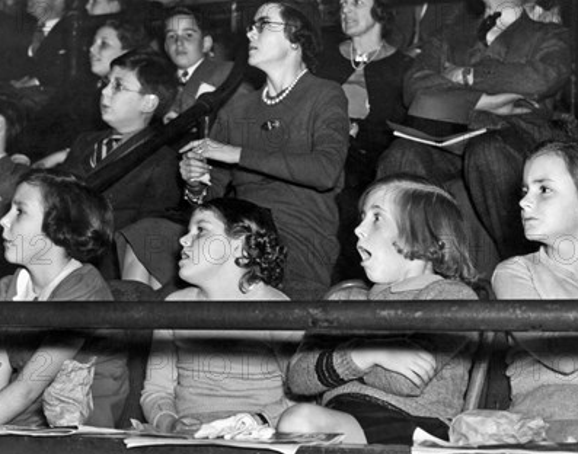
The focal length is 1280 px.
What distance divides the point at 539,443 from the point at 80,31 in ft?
13.7

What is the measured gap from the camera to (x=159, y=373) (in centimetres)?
333

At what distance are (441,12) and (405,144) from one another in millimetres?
1657

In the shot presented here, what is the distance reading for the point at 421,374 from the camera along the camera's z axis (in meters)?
2.81

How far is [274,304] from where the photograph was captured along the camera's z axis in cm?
241

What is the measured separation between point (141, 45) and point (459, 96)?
1.73 metres

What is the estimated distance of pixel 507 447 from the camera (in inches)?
94.3

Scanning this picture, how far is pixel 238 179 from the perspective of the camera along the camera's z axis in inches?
161

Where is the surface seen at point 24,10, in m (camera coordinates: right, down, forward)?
(-1.44, -1.18, 6.98)

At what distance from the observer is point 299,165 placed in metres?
3.81

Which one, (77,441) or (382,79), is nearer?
(77,441)

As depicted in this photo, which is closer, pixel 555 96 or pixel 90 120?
pixel 555 96

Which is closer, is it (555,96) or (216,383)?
(216,383)

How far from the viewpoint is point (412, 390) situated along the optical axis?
2835 millimetres

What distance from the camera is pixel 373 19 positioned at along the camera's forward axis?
195 inches

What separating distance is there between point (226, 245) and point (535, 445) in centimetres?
122

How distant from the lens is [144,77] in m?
4.68

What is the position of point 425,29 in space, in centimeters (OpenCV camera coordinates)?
(59, -85, 554)

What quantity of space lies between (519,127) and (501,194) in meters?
0.26

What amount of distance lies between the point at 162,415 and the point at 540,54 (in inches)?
79.0

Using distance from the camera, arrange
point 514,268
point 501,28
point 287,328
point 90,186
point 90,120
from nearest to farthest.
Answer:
point 287,328 → point 514,268 → point 90,186 → point 501,28 → point 90,120

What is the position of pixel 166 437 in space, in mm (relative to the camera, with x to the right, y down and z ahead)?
(-244, 420, 2563)

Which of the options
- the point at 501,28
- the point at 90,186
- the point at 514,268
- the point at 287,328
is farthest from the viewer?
the point at 501,28
